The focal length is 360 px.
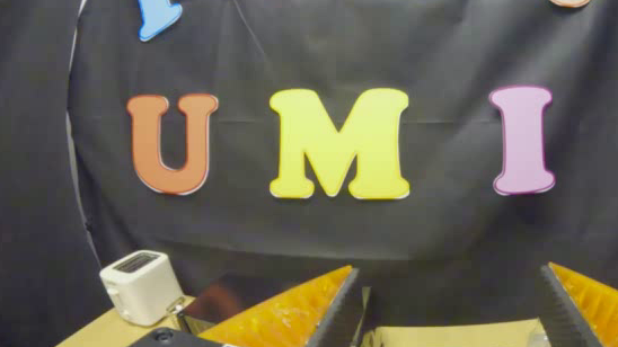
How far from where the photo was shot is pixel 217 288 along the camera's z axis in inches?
30.11

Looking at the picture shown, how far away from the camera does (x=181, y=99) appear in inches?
39.40

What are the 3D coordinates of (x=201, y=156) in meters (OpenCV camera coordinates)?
(-0.314, -0.045, 1.005)

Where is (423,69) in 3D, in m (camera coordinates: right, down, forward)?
(0.275, -0.298, 0.836)

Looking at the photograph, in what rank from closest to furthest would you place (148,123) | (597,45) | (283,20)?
1. (597,45)
2. (283,20)
3. (148,123)

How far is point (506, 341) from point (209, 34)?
120.2 cm

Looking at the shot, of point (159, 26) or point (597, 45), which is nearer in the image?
point (597, 45)

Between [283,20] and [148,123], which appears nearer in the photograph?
[283,20]

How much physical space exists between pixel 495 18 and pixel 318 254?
84.1 cm

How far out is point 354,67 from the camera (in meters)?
0.880

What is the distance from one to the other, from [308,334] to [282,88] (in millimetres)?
887

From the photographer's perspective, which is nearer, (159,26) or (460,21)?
(460,21)

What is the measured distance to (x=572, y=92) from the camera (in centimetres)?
68.7

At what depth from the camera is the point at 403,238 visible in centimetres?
88.9

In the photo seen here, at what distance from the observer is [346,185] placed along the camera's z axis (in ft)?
3.033

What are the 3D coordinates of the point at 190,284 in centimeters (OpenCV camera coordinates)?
(-41.1, 39.5, 105.6)

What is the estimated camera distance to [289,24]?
0.904m

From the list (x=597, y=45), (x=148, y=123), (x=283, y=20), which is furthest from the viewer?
(x=148, y=123)

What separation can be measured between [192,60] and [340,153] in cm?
53.7

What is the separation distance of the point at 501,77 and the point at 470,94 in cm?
9.4

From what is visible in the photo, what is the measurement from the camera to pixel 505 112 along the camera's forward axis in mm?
763

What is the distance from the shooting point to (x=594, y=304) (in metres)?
0.087

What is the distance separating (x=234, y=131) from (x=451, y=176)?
1.931 ft
